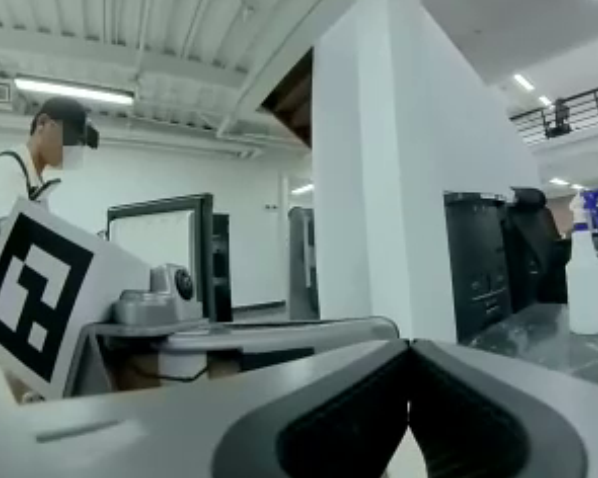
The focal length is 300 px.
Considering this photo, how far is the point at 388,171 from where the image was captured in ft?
3.267

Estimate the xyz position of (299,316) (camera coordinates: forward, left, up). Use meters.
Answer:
(2.004, 0.012, -0.494)

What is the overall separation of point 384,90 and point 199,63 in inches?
92.59

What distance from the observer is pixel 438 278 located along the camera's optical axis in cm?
98.6

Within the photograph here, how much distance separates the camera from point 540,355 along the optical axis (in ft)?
1.262

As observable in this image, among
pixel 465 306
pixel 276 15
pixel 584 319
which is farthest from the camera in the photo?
pixel 276 15

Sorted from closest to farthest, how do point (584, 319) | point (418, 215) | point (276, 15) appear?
point (584, 319) → point (418, 215) → point (276, 15)

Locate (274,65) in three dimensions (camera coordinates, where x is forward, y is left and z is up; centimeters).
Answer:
(234.3, 26.9, 137.3)

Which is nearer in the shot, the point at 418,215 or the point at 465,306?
the point at 418,215

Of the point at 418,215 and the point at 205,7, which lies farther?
the point at 205,7

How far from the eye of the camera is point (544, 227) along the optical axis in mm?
1447

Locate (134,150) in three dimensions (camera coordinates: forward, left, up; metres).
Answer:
(3.922, 2.137, 1.043)

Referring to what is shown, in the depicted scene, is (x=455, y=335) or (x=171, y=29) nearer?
(x=455, y=335)

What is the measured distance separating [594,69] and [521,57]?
1.715 m

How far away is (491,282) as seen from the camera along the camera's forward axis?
4.311 ft

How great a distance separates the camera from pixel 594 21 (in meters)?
2.971

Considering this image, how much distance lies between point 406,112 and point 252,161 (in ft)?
12.173

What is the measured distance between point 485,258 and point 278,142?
3.248 metres

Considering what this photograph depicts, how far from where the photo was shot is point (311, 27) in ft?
6.014

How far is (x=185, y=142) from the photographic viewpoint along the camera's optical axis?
13.145 ft

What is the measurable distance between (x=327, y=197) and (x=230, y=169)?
2.818 m

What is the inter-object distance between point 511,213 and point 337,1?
5.528 ft

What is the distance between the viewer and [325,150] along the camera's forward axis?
1889 mm
